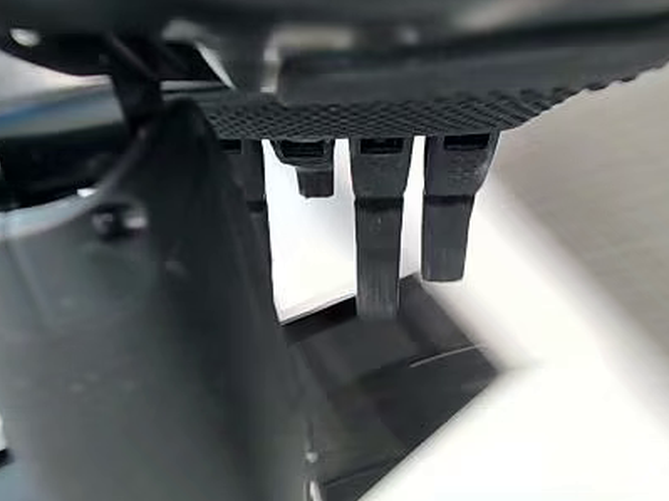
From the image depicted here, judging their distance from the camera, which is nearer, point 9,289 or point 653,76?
point 9,289

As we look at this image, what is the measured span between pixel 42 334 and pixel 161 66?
3.0 cm

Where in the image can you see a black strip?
[378, 372]

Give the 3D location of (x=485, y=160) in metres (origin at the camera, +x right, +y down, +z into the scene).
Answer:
(0.034, -0.020, 0.116)

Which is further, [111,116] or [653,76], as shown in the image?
[653,76]

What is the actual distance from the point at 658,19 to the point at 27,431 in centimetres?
7.9

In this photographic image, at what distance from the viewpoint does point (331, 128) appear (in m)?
0.09

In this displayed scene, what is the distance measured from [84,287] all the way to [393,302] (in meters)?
0.13

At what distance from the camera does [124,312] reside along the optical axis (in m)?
0.05

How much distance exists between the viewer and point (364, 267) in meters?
0.16

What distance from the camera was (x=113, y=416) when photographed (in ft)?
0.17

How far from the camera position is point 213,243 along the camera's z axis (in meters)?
0.06

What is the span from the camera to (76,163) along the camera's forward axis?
52 millimetres

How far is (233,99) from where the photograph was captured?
6.5 cm

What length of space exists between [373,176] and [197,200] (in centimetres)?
9.0

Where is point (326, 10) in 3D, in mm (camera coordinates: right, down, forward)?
(-1, -22, 50)

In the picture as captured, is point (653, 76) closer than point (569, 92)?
No

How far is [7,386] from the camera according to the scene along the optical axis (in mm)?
51
